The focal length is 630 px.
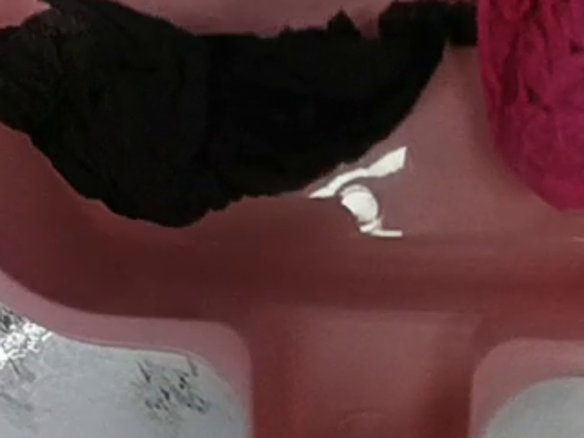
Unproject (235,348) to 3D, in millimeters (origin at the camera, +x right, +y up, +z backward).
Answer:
(-6, -14, -67)

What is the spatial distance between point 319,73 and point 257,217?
1.11 inches

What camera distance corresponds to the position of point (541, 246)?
0.293 feet

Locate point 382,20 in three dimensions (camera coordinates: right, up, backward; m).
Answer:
(0.012, 0.028, -0.084)

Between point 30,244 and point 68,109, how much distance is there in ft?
0.07

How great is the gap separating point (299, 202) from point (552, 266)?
0.131 feet

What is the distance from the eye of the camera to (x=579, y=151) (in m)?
0.07

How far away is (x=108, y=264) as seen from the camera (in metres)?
0.09

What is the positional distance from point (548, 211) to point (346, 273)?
32 millimetres

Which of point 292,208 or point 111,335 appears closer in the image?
point 111,335

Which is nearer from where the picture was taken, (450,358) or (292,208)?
(450,358)

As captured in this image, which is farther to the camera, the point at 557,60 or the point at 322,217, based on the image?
the point at 322,217

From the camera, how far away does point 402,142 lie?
3.65 inches

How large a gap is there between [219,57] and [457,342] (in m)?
0.05

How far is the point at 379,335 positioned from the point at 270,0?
0.05 m

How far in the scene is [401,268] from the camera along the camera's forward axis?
9.3 centimetres

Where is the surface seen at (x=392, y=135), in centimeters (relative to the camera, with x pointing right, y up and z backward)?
(1.5, 1.3, -9.3)

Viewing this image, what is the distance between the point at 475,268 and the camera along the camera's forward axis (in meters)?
0.09

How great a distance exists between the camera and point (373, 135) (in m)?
0.09

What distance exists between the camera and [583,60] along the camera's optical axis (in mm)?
66

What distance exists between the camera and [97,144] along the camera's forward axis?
0.279 ft
